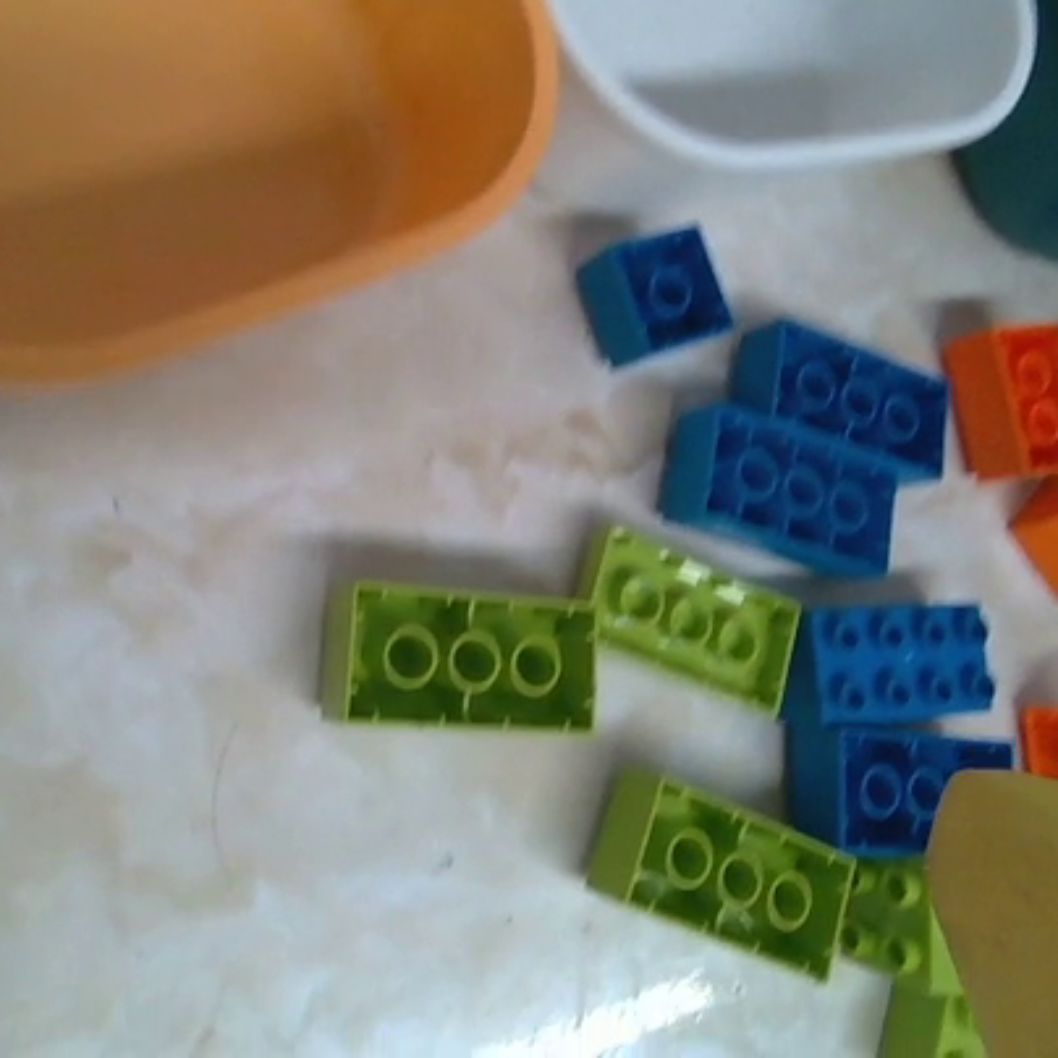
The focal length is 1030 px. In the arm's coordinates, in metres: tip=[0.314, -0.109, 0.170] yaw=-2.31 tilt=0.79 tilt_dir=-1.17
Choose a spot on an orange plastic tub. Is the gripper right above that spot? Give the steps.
Orange plastic tub: at (66, 87)
Going straight down, the gripper lands at: (159, 743)
Error right in the image ≈ -0.033 m
Error up in the image ≈ 0.153 m
Image right, in the arm's axes = (cos(yaw), sin(yaw)) = (cos(-2.31), sin(-2.31)) = (-0.674, -0.739)
Image up, in the arm's axes = (-sin(yaw), cos(yaw)) = (0.739, -0.674)
Move = error right × image right + error up × image up = -0.033 × (-0.674, -0.739) + 0.153 × (0.739, -0.674) = (0.135, -0.079) m
Target = tip + move = (0.314, -0.109) + (0.135, -0.079) = (0.449, -0.188) m
Distance to move = √(0.135² + (-0.079)²) = 0.156 m
Lined up (within 0.02 m)? 0.156 ≥ 0.02, so no
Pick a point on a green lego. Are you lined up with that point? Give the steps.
Green lego: at (682, 614)
Going straight down, the gripper lands at: (159, 743)
Error right in the image ≈ 0.135 m
Error up in the image ≈ 0.033 m
Image right, in the arm's axes = (cos(yaw), sin(yaw)) = (cos(-2.31), sin(-2.31)) = (-0.674, -0.739)
Image up, in the arm's axes = (-sin(yaw), cos(yaw)) = (0.739, -0.674)
Move = error right × image right + error up × image up = 0.135 × (-0.674, -0.739) + 0.033 × (0.739, -0.674) = (-0.067, -0.122) m
Target = tip + move = (0.314, -0.109) + (-0.067, -0.122) = (0.247, -0.231) m
Distance to move = √((-0.067)² + (-0.122)²) = 0.139 m
Lined up (within 0.02 m)? 0.139 ≥ 0.02, so no
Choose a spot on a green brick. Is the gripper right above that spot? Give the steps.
Green brick: at (682, 855)
Going straight down, the gripper lands at: (159, 743)
Error right in the image ≈ 0.128 m
Error up in the image ≈ -0.028 m
Image right, in the arm's axes = (cos(yaw), sin(yaw)) = (cos(-2.31), sin(-2.31)) = (-0.674, -0.739)
Image up, in the arm's axes = (-sin(yaw), cos(yaw)) = (0.739, -0.674)
Move = error right × image right + error up × image up = 0.128 × (-0.674, -0.739) + (-0.028) × (0.739, -0.674) = (-0.107, -0.076) m
Target = tip + move = (0.314, -0.109) + (-0.107, -0.076) = (0.207, -0.185) m
Distance to move = √((-0.107)² + (-0.076)²) = 0.131 m
Lined up (within 0.02 m)? 0.131 ≥ 0.02, so no
